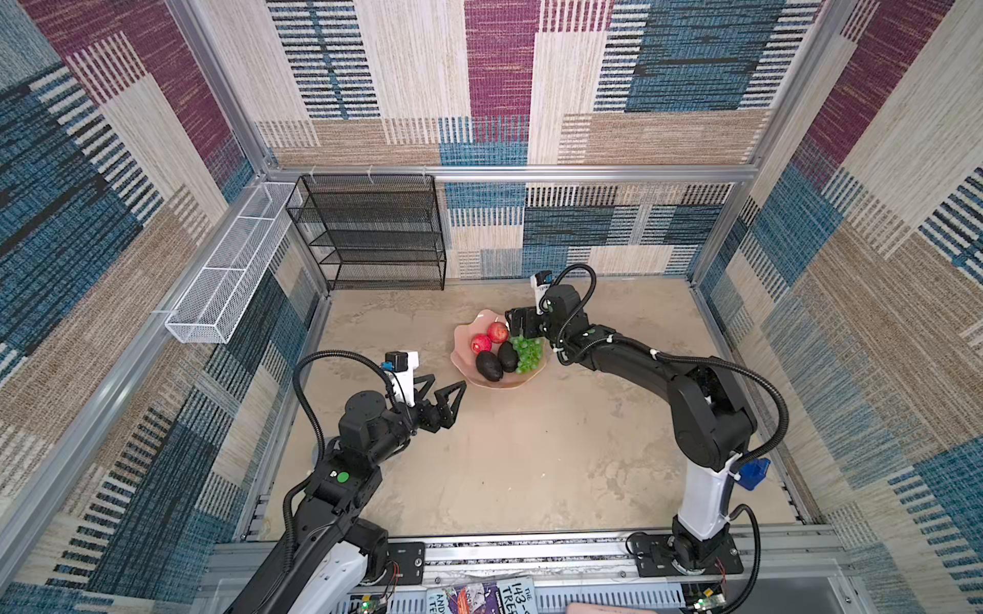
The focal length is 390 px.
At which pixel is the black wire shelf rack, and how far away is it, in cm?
(360, 232), 112.4 cm
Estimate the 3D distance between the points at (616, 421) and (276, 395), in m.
0.864
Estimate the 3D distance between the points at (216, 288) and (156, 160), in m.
0.230
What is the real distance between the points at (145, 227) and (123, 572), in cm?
53.6
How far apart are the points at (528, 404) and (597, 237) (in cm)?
54.5
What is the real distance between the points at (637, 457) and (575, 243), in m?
0.624
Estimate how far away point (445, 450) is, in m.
0.895
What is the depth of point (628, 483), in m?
0.842
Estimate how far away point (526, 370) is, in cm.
97.5
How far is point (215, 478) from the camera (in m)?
0.786
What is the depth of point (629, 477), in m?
0.856
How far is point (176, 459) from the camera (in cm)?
69.2
